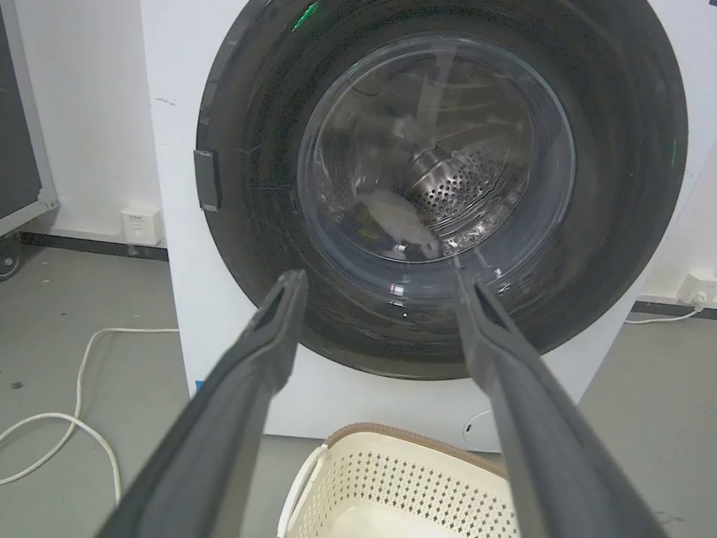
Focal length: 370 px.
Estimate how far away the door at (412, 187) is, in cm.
37.3
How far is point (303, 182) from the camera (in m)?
0.433
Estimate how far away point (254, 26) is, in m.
0.318
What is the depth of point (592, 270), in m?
0.417
